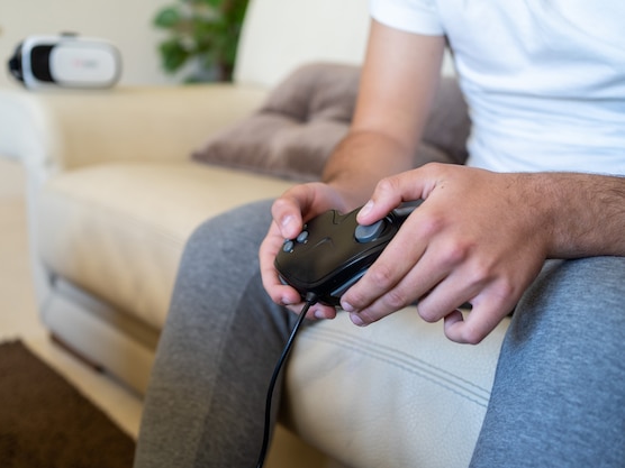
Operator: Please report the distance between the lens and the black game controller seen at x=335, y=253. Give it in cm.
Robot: 100.1 centimeters
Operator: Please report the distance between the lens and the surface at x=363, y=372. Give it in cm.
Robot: 114.8 centimeters
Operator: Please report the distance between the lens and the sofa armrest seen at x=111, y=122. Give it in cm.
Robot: 174.6 centimeters
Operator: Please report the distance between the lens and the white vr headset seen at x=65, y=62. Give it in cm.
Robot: 179.6 centimeters
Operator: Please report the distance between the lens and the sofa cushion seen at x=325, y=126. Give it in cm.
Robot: 166.0 centimeters
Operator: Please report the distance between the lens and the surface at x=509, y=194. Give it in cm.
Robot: 98.1 centimeters
